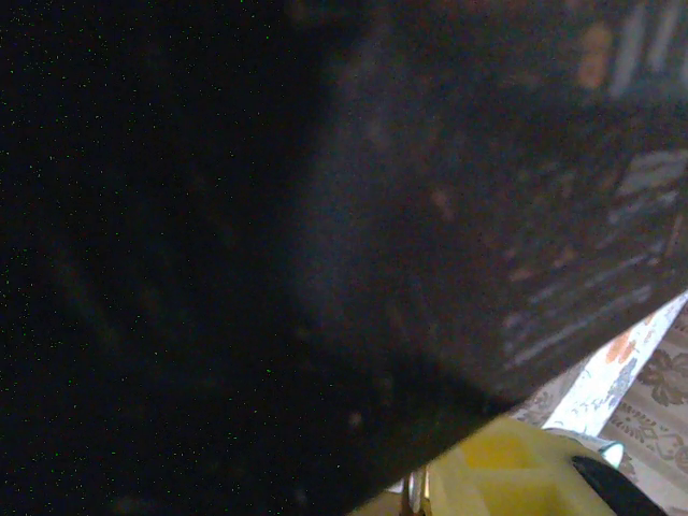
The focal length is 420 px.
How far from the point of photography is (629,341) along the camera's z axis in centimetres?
39.4

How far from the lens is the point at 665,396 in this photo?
1.618 ft

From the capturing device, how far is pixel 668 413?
0.487m

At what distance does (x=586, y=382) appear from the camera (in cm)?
37.1

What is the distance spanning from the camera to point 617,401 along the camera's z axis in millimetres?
471

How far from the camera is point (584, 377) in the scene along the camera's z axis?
0.360 metres

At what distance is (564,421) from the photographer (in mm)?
382

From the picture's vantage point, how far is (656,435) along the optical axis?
48.9 cm
